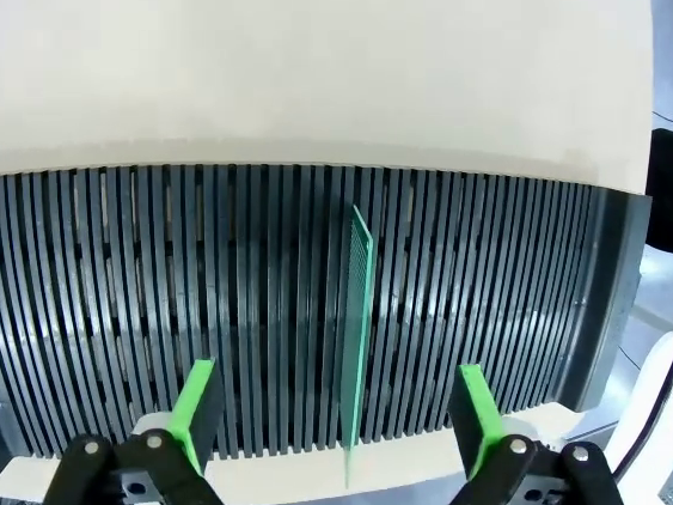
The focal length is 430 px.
Operator: Is it the case that the surface at 129,78 lies farther from the camera than the surface at 433,213?
A) No
B) Yes
Robot: A
Operator: Calculate the distance from the surface at 433,213 to the surface at 420,25.
A) 18.6 cm
B) 11.2 cm
Robot: B
Operator: What's the range from the camera to the surface at 292,409?
A) 15.3 cm
B) 24.8 cm
Robot: B
